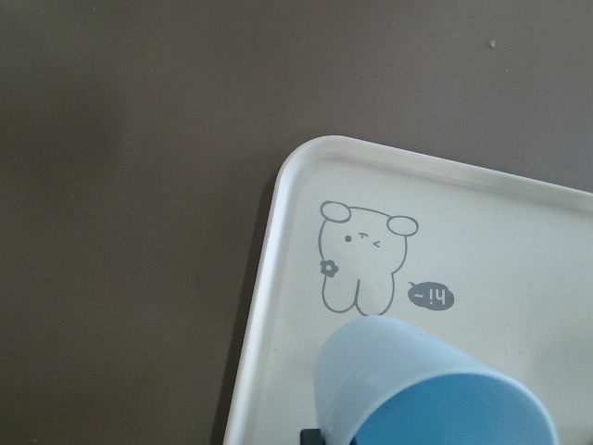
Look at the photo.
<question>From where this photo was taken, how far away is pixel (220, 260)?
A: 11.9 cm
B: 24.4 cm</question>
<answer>B</answer>
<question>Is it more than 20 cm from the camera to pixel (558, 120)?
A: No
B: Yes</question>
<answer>B</answer>
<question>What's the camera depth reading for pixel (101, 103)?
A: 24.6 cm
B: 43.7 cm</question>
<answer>A</answer>
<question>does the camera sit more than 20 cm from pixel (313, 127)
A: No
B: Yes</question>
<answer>B</answer>
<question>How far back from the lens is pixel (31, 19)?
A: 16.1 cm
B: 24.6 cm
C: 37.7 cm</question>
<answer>B</answer>
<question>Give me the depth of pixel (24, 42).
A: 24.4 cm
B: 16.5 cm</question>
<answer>A</answer>
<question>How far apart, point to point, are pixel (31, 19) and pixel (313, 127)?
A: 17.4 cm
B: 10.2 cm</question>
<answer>A</answer>
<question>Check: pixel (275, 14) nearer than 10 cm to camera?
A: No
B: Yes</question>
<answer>A</answer>
